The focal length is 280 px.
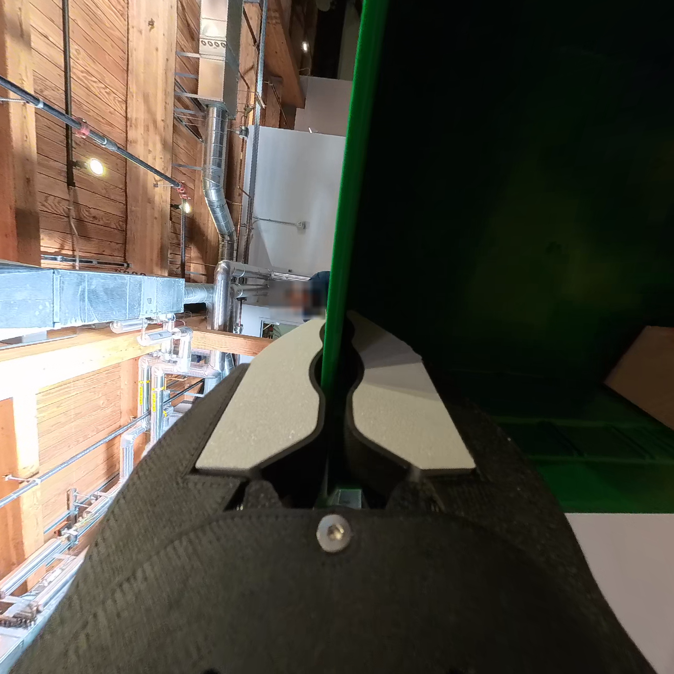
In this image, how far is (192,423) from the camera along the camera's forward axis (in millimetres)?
73

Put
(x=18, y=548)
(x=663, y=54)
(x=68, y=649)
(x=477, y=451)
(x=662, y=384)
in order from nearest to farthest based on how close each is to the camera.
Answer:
(x=68, y=649)
(x=477, y=451)
(x=663, y=54)
(x=662, y=384)
(x=18, y=548)

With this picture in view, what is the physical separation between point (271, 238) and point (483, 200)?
15.988ft

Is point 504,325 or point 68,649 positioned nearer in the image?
point 68,649

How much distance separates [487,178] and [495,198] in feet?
0.04

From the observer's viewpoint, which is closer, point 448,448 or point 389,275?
point 448,448

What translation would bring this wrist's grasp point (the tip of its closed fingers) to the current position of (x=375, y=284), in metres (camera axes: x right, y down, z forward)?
(0.022, -0.021, 0.023)

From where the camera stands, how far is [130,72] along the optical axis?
2.59 m

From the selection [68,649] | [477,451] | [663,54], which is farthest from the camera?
[663,54]

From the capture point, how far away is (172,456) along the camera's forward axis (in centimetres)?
6.5

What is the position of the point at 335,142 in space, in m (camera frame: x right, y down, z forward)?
(-0.030, -2.981, 4.331)

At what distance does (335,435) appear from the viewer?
10.5cm

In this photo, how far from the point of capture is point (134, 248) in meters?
2.87

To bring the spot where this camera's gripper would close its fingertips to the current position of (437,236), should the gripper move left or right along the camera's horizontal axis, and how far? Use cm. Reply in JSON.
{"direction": "right", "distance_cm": 5.6}

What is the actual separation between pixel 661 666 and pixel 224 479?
56.2 centimetres

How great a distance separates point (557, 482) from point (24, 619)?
3329 millimetres

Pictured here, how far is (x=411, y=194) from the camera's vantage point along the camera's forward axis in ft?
0.49

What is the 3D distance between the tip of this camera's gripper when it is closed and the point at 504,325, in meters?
0.11

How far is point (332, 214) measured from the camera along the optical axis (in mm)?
4509

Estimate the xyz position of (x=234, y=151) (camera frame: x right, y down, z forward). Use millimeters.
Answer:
(-1513, -2748, 4181)

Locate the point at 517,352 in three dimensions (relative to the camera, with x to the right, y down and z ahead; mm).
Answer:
(122, 10, 191)

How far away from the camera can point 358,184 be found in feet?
0.24

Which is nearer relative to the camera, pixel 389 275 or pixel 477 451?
pixel 477 451

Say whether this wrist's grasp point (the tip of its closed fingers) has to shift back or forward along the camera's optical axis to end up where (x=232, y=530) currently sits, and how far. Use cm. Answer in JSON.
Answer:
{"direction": "back", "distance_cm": 9.4}

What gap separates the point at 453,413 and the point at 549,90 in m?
0.17

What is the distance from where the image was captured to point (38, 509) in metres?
2.09

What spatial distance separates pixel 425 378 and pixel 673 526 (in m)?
0.47
